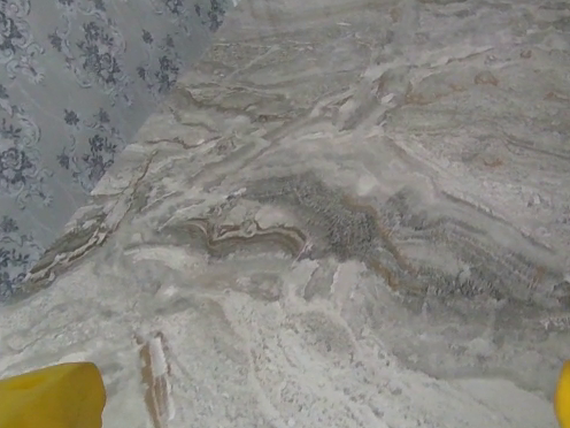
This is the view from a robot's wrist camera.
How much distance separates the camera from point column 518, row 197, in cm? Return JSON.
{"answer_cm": 20.5}
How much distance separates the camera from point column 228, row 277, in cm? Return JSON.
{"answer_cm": 22.3}
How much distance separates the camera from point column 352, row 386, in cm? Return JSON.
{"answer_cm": 17.1}
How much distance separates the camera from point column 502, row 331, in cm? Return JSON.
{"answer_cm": 16.7}
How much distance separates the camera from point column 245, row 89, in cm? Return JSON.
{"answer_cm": 33.5}
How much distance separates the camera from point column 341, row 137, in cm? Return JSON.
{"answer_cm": 27.0}
